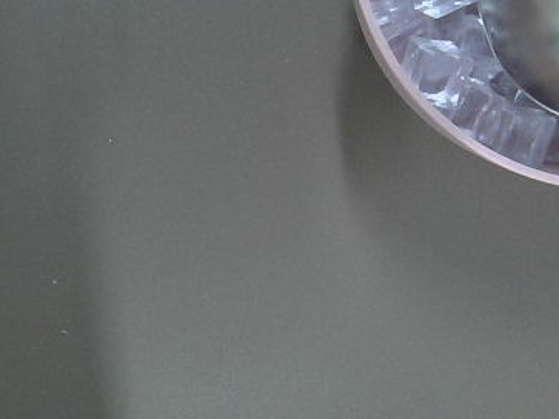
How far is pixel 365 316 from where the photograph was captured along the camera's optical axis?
1.198ft

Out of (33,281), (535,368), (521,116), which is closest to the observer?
(521,116)

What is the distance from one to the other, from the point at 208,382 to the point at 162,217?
87mm

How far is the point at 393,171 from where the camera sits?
1.198 ft

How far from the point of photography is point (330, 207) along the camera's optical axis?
0.363 meters

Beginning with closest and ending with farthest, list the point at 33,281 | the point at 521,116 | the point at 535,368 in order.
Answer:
the point at 521,116 → the point at 33,281 → the point at 535,368

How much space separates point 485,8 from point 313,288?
15.4cm

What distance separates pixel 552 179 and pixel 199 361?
0.614 ft

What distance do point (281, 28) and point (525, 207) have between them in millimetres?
155

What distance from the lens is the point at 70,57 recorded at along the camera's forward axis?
0.350m

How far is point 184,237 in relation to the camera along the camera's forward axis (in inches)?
14.03

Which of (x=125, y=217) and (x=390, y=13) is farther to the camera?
(x=125, y=217)

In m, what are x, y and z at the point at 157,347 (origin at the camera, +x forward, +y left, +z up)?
(0.356, 0.061, -0.069)

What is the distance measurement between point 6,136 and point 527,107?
0.242 m

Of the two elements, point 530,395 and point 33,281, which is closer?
point 33,281

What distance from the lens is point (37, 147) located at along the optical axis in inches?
13.75

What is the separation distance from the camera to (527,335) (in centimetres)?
37.3

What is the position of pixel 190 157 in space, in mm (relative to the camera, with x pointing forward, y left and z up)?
(356, 45, 26)

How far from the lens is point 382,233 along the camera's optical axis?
14.38 inches

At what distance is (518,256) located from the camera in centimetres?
37.2

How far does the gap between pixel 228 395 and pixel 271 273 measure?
0.214 ft

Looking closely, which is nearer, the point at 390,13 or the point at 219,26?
the point at 390,13

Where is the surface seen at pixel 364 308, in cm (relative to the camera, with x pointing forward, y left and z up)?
(36.5, -4.3, -5.1)
